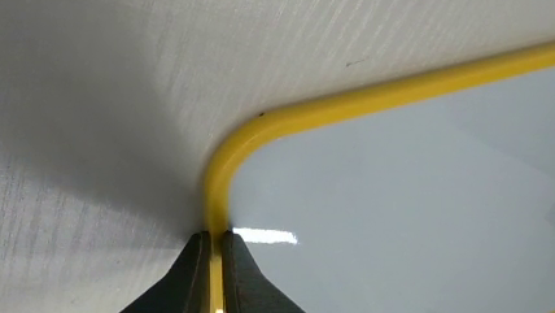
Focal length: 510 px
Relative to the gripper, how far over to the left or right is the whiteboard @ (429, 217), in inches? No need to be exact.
3 in to the right.
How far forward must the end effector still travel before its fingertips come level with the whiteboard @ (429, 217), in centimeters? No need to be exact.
2 cm.
